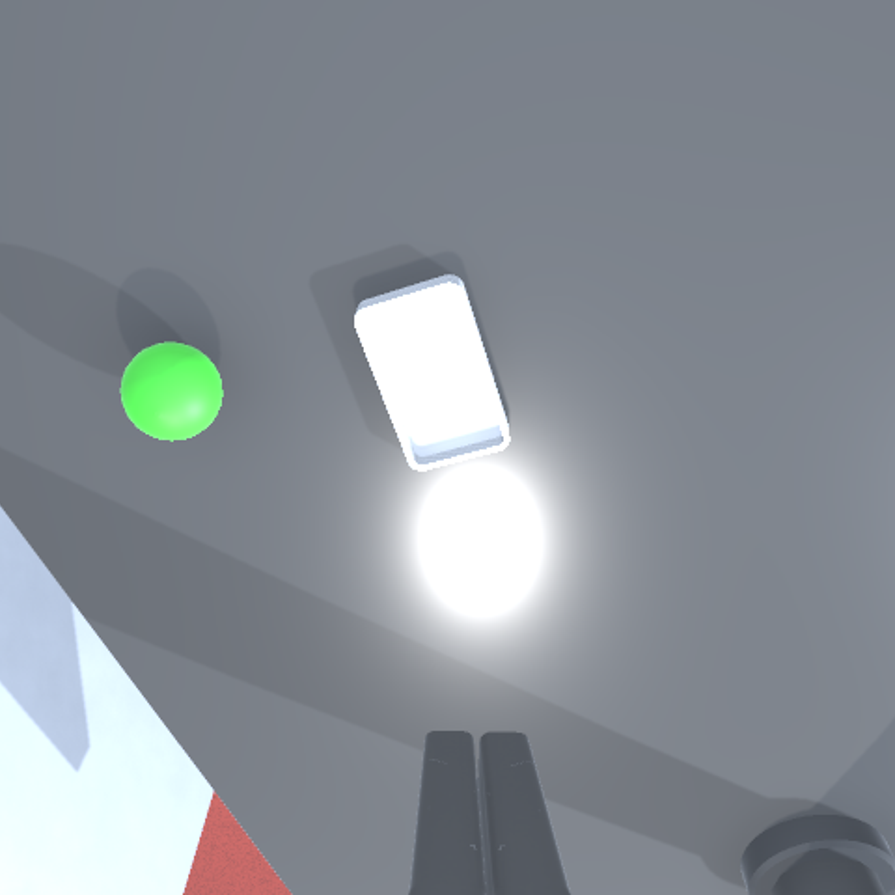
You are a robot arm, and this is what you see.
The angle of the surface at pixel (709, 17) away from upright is 90°.
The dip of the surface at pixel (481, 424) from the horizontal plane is 0°.
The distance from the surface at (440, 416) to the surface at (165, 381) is 12.3 centimeters.
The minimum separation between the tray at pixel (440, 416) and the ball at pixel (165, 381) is 6.4 centimeters.
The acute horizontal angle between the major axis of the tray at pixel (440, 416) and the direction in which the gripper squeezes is 71°.
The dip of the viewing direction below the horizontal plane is 60°.
